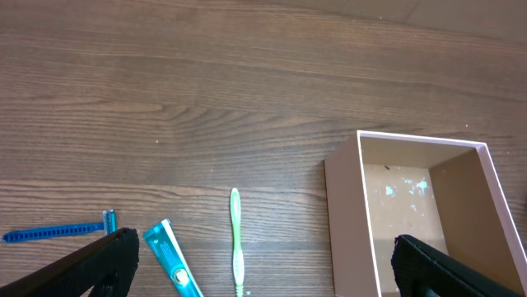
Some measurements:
depth to the blue razor @ (77, 229) ... 31 cm
Wrist-cam up/down from the gripper axis toward the toothbrush @ (239, 267) ... Down
the toothbrush @ (239, 267) left-right offset relative to the gripper ... 3 cm left
